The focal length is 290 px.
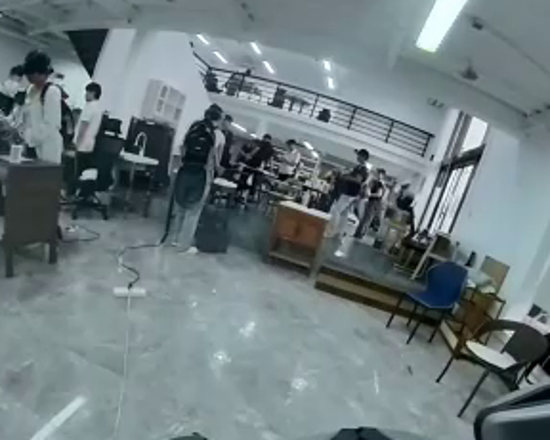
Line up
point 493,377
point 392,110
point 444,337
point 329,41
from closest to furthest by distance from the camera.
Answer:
point 493,377
point 444,337
point 329,41
point 392,110

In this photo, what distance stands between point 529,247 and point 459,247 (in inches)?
57.81

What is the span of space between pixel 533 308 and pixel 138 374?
10.668 ft

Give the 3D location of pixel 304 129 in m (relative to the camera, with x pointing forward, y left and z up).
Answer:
(4.876, -0.446, 1.510)

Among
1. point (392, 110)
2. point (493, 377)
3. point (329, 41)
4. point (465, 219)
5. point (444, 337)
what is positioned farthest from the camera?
point (392, 110)

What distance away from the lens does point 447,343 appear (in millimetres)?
2294

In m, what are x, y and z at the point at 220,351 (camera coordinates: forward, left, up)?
(1.650, 0.355, -0.759)

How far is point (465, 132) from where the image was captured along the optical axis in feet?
13.581

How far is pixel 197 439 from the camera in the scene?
723 millimetres

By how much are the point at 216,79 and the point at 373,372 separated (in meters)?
5.452

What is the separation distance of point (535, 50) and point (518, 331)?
2.428 meters

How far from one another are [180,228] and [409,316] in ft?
8.680

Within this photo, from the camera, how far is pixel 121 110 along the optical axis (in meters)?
4.284

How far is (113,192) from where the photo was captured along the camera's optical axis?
405.7 centimetres

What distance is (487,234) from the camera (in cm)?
306.9

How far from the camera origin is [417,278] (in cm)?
344.4

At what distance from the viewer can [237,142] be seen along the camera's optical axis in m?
4.988

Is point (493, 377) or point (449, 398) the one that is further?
point (493, 377)

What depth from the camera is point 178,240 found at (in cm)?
325.9

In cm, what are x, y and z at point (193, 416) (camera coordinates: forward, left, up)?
(112.2, 40.9, -83.1)

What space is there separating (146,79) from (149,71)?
0.425 feet

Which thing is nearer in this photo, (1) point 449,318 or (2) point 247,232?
(1) point 449,318

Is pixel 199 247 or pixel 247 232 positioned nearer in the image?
pixel 199 247
